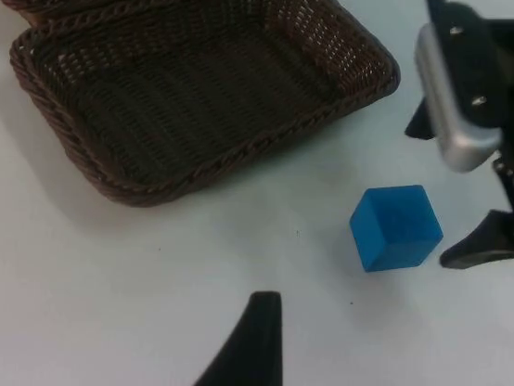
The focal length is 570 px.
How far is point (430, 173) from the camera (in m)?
0.535
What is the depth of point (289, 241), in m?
0.462
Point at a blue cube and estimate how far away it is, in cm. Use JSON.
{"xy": [395, 227], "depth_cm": 42.8}
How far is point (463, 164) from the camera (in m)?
0.263
